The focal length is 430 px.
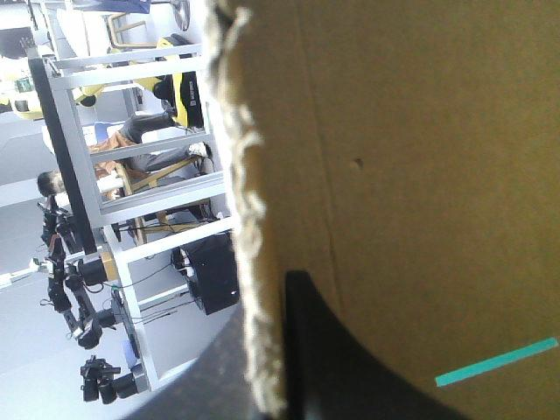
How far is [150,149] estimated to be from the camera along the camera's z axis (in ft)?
7.386

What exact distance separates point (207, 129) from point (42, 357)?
141.6 cm

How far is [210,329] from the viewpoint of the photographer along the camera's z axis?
86.77 inches

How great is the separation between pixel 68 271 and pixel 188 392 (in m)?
1.661

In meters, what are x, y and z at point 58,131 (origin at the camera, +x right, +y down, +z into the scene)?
(-0.666, -0.173, 1.333)

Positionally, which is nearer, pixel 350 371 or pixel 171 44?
pixel 350 371

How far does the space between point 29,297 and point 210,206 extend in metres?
1.149

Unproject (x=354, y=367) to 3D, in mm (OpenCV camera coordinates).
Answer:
(13, 30, 72)

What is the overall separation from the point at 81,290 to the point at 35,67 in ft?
2.547

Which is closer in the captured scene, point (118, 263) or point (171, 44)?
point (118, 263)

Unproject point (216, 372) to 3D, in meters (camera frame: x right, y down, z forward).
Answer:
(-0.010, 0.030, 0.071)

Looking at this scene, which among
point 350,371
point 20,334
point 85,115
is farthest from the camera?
point 85,115

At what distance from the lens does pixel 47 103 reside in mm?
1295

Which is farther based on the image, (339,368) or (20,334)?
(20,334)

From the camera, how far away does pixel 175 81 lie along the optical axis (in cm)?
250.7

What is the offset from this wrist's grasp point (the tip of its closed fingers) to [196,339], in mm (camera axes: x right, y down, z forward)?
(-395, 711, 2019)

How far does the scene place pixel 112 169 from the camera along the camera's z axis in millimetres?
2606

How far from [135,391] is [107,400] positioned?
4.22 inches

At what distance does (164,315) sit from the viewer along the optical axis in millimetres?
2184

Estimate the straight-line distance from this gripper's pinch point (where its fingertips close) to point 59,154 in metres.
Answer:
1.414

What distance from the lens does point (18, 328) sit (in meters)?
2.305

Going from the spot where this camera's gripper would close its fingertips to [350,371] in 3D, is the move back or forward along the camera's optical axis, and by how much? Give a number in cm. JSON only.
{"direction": "back", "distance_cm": 5.0}

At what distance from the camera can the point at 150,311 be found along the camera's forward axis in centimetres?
218.6

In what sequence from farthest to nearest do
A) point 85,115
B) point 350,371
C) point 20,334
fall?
1. point 85,115
2. point 20,334
3. point 350,371

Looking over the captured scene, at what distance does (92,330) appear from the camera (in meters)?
1.610

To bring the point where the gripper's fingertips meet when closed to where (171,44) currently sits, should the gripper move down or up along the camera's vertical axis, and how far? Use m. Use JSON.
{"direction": "up", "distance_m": 0.871}

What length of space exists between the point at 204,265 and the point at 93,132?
2.002 m
